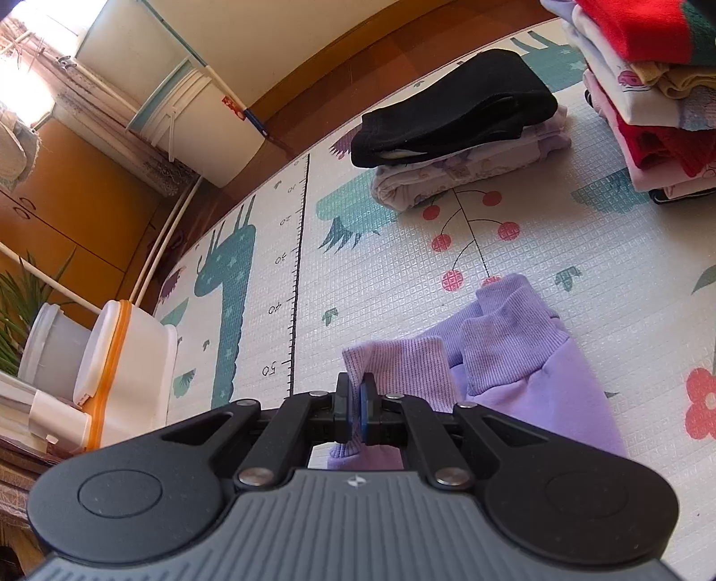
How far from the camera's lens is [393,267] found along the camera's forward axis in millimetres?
381

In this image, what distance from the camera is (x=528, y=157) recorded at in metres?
0.304

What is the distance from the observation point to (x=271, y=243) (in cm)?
60.2

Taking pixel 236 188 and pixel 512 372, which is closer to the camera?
pixel 512 372

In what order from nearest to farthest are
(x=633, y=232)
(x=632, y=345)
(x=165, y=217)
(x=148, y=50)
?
(x=632, y=345), (x=633, y=232), (x=148, y=50), (x=165, y=217)

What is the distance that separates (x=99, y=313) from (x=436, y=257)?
1155 millimetres

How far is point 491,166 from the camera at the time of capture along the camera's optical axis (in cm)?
32.5

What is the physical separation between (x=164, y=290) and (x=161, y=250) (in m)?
0.225

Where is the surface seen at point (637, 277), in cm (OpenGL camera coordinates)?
(23.4, 2.0, -20.0)

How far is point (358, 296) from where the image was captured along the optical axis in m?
0.395

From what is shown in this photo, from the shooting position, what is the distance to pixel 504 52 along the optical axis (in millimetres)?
265

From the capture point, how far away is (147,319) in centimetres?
67.5

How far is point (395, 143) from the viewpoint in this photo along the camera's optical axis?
312 mm

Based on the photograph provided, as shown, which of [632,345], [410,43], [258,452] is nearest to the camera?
[258,452]

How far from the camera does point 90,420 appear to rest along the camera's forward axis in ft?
1.493

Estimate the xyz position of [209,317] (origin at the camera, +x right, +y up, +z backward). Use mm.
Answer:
(-297, -33, -639)

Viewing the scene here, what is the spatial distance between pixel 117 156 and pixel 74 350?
1035 millimetres

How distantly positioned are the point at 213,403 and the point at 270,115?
47.48 inches

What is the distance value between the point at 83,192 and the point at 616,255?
1753mm

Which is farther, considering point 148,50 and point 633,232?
point 148,50

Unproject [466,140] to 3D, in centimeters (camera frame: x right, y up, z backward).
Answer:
(11.0, 15.8, -28.4)

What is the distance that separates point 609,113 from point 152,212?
177.9cm

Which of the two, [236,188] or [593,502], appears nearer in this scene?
[593,502]
